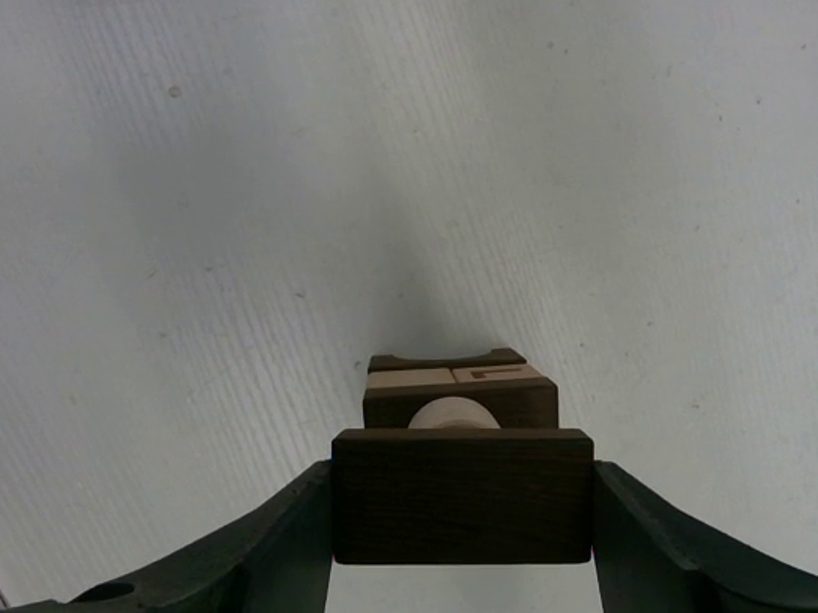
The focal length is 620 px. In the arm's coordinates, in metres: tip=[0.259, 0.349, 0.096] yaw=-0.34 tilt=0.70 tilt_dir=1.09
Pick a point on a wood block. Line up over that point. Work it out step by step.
Wood block: at (421, 496)
Where the gripper would land: (468, 458)
Error right in the picture ≈ -0.012 m
Error up in the picture ≈ -0.003 m
Picture right, in the arm's axes = (cos(yaw), sin(yaw)) = (cos(-0.34), sin(-0.34)) = (0.943, -0.333)
Picture up, in the arm's axes = (-sin(yaw), cos(yaw)) = (0.333, 0.943)
Move = error right × picture right + error up × picture up = -0.012 × (0.943, -0.333) + (-0.003) × (0.333, 0.943) = (-0.012, 0.001) m
Target = tip + move = (0.259, 0.349) + (-0.012, 0.001) = (0.247, 0.350) m
Distance to move = √((-0.012)² + 0.001²) = 0.012 m
Lined up before the move (within 0.02 m)? 0.012 < 0.02, so yes
